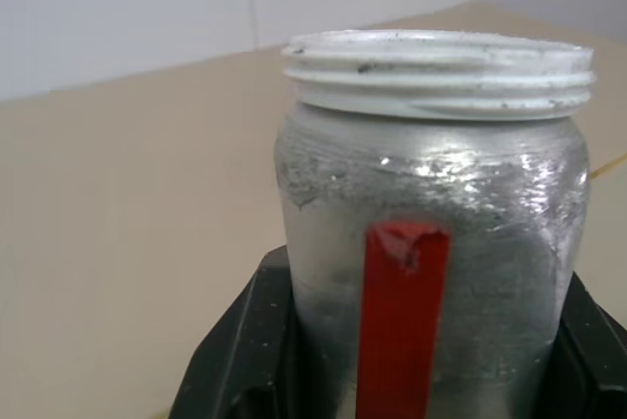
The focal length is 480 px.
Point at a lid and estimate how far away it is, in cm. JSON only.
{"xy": [396, 73], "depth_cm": 5.6}
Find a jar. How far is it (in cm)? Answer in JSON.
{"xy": [446, 129], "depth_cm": 5.6}
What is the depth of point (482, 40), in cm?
5.6
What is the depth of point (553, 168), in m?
0.057
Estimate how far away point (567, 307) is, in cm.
7.1
